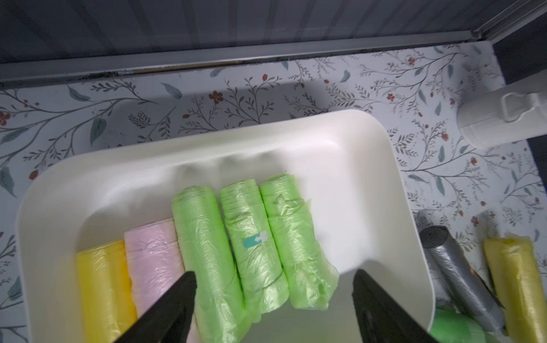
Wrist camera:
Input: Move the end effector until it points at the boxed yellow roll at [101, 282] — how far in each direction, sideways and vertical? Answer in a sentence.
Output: You point straight at the boxed yellow roll at [101, 282] after moving 15.8 centimetres left and 7.6 centimetres down.
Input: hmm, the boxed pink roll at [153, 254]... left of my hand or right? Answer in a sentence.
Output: Relative to my fingers, the boxed pink roll at [153, 254] is on my left.
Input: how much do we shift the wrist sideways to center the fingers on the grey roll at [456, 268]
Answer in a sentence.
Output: Centering the tool tip on the grey roll at [456, 268] calls for a sideways translation of 26.2 centimetres right.
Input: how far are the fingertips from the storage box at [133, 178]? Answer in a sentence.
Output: The storage box at [133, 178] is located 21.4 centimetres from the end effector's fingertips.
